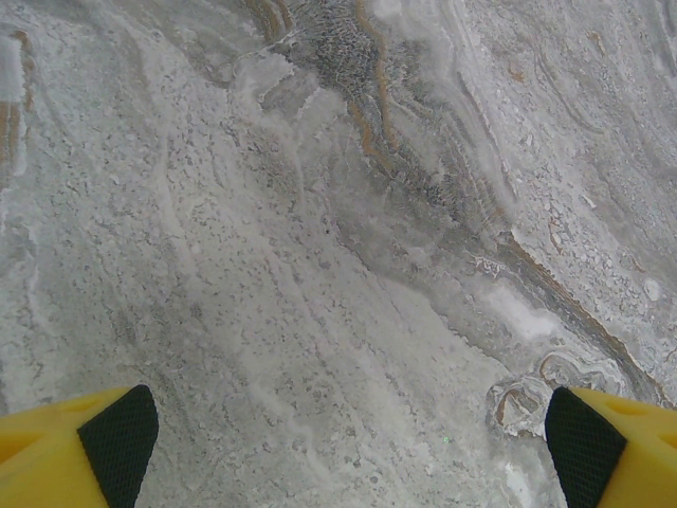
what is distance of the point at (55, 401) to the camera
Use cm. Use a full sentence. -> The photo places the point at (55, 401) at a depth of 11 cm.
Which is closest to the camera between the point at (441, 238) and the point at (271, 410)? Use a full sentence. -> Depth-wise, of the point at (441, 238) and the point at (271, 410), the nearer is the point at (271, 410).
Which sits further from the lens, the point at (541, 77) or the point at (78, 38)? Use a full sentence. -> Of the point at (78, 38) and the point at (541, 77), the more remote from the camera is the point at (541, 77).
